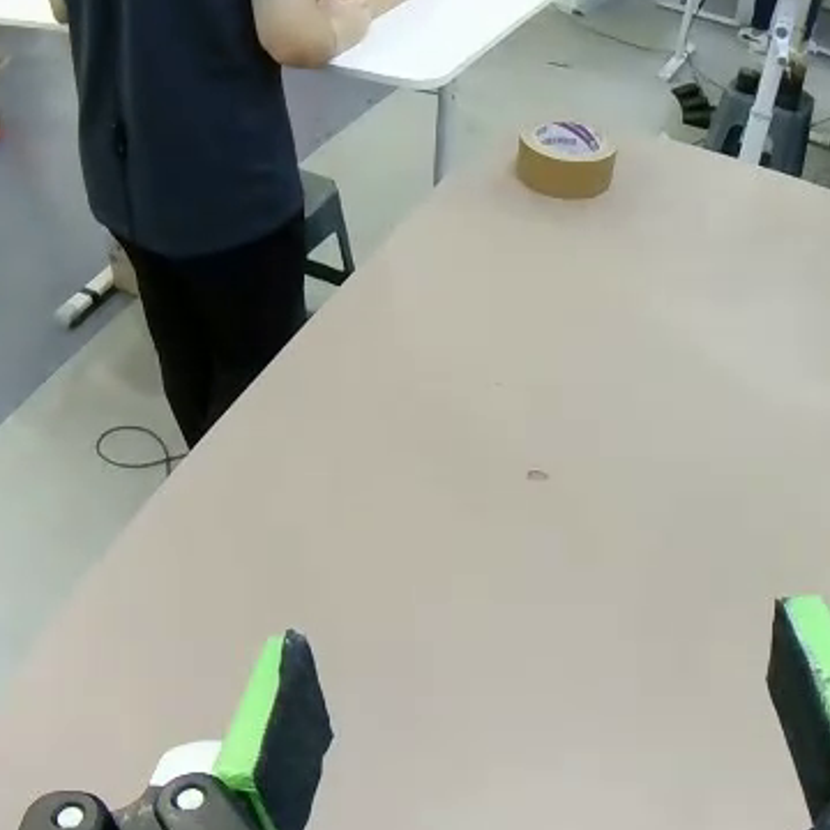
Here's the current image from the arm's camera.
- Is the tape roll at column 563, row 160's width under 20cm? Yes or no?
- yes
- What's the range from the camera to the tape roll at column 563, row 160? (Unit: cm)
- Maybe 85.9cm.
